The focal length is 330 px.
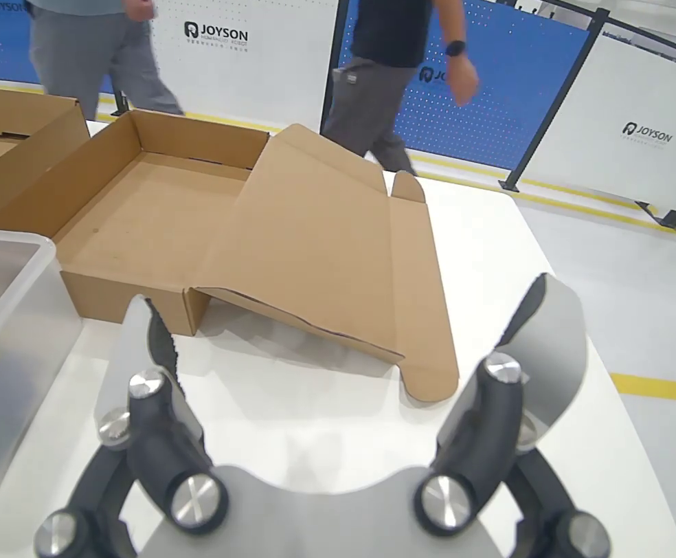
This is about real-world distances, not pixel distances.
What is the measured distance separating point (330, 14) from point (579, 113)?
1.68m

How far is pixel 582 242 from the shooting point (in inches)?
80.59

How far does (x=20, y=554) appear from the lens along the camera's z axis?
17.9 centimetres

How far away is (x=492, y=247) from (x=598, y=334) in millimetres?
1438

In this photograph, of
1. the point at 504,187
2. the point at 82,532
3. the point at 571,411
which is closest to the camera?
the point at 82,532

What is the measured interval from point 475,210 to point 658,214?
3.17 metres

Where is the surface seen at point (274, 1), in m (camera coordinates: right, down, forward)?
(-0.361, -1.590, 1.815)

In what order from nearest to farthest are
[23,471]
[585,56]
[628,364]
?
1. [23,471]
2. [628,364]
3. [585,56]

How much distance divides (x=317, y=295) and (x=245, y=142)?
309 mm

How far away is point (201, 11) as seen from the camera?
185.7 centimetres

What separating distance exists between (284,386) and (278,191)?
22.7 centimetres

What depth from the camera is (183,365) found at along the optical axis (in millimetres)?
287

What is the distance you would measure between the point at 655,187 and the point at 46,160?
3.40 metres

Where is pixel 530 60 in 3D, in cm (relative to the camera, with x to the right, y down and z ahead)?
(115.3, -130.5, 192.7)

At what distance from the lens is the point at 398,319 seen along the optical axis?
35.7 centimetres

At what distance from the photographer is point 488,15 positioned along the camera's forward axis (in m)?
1.79

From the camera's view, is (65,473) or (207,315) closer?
(65,473)

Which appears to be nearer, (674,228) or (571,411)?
(571,411)

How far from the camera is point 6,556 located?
0.18 meters

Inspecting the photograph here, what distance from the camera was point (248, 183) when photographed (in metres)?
0.38

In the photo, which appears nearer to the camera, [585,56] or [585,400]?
[585,400]

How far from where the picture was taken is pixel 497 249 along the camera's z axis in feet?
1.61

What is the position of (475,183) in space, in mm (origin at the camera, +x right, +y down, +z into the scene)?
(976, -670, 2343)
